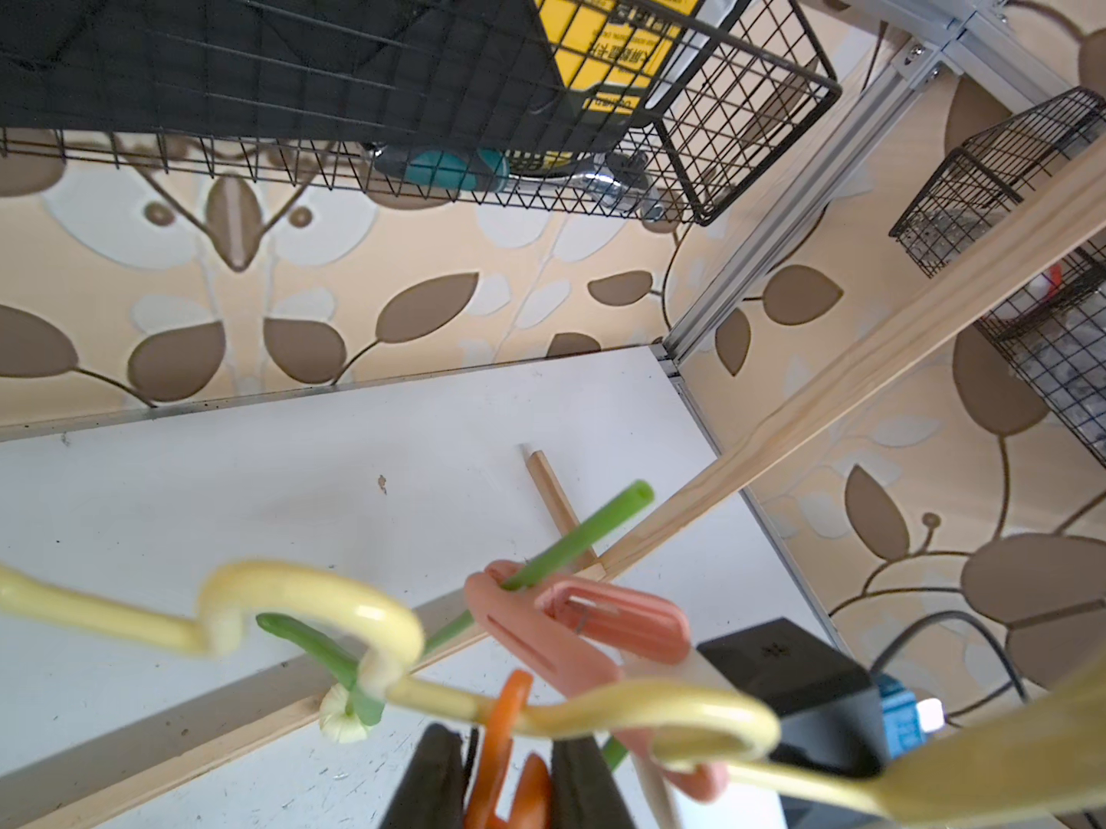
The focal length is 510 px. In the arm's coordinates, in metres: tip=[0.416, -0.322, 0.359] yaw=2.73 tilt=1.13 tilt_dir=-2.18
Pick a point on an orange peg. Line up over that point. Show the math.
Orange peg: at (519, 814)
Going straight down, the gripper lands at: (327, 823)
Error right in the picture ≈ -0.005 m, after correcting for the viewing angle (in raw pixels, the point is right of the landing spot)
Error up in the picture ≈ -0.010 m
Picture right, in the arm's axes = (cos(yaw), sin(yaw)) = (cos(2.73), sin(2.73)) = (-0.916, 0.400)
Picture up, in the arm's axes = (-sin(yaw), cos(yaw)) = (-0.400, -0.916)
Move = error right × picture right + error up × picture up = -0.005 × (-0.916, 0.400) + (-0.010) × (-0.400, -0.916) = (0.009, 0.007) m
Goal = tip + move = (0.416, -0.322) + (0.009, 0.007) = (0.425, -0.315) m
Length of the move = √(0.009² + 0.007²) = 0.011 m
Already lined up (within 0.02 m)? 0.011 < 0.02, so yes
